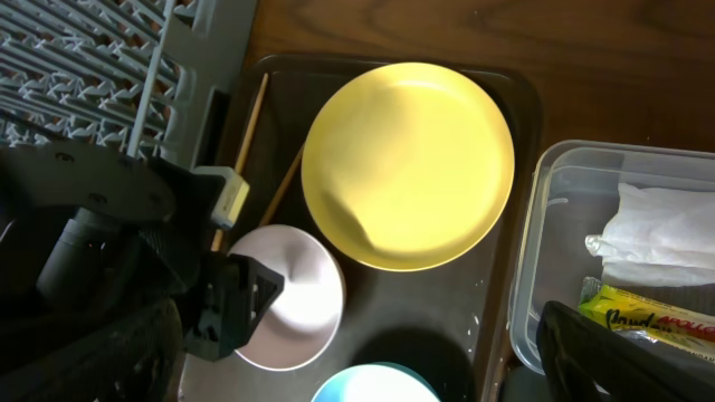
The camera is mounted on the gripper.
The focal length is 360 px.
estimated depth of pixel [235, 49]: 39.1 centimeters
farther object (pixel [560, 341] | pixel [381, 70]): Pixel [381, 70]
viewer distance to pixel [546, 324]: 9.2 centimeters
